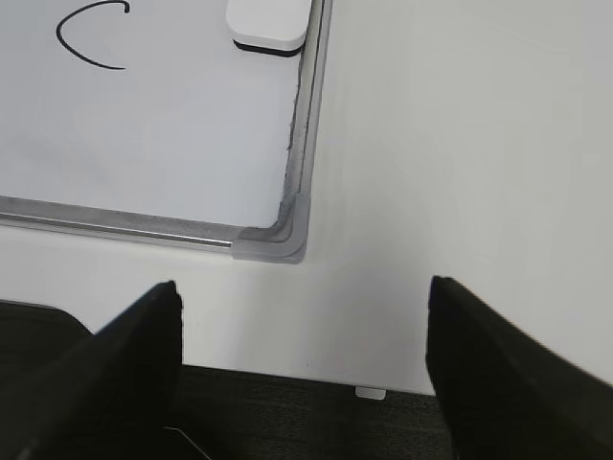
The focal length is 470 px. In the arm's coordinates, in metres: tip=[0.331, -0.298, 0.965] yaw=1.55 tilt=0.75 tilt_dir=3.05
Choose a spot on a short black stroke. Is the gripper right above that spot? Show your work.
Short black stroke: at (67, 45)
Where the gripper would land: (281, 347)
Error right in the image ~ -0.164 m
Error up in the image ~ 0.226 m
Image right, in the arm's axes = (cos(yaw), sin(yaw)) = (cos(1.55), sin(1.55)) = (0.021, 1.000)
Image up, in the arm's axes = (-sin(yaw), cos(yaw)) = (-1.000, 0.021)
Move = error right * image right + error up * image up = -0.164 * (0.021, 1.000) + 0.226 * (-1.000, 0.021) = (-0.229, -0.159) m
Goal = tip + move = (0.331, -0.298) + (-0.229, -0.159) = (0.102, -0.457) m
Distance to move = sqrt((-0.229)**2 + (-0.159)**2) = 0.279 m
Lined up (within 0.02 m)? 0.279 >= 0.02, so no
